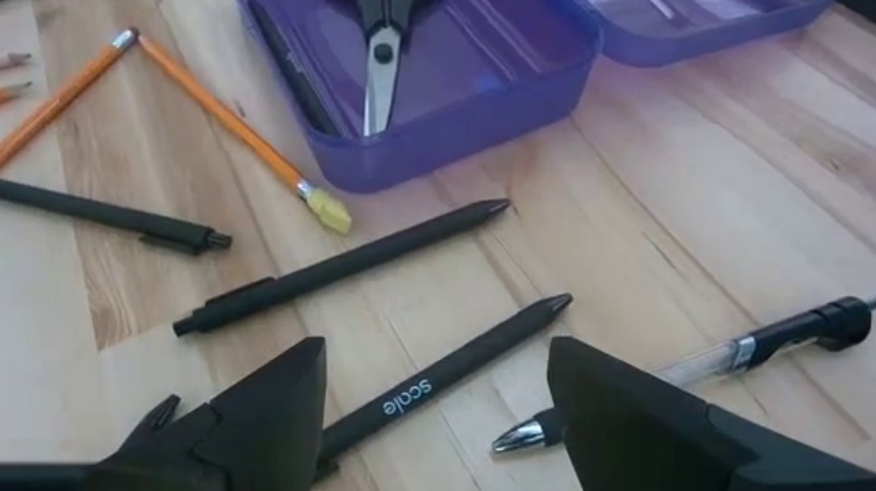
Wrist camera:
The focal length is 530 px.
Relative to the end effector, the scissors at (379, 27) falls on the left.
The scissors at (379, 27) lies ahead of the gripper tips, along the gripper axis, by 22.3 cm.
